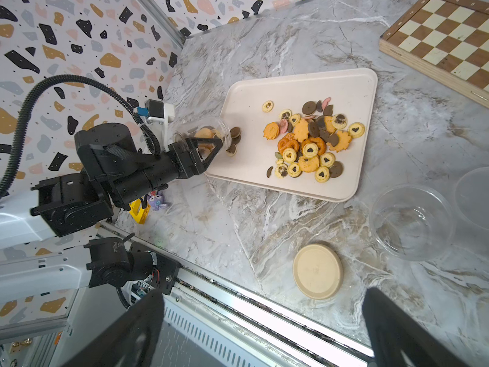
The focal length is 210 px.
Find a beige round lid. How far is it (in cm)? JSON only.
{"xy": [318, 271], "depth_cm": 34.2}
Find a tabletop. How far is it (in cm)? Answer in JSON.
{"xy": [261, 222], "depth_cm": 43.4}
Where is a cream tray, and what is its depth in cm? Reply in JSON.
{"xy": [296, 86], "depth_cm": 49.5}
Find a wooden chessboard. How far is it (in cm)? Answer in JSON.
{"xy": [471, 48], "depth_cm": 32.6}
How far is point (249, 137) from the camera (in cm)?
51.2
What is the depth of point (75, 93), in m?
0.613
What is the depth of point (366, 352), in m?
0.298
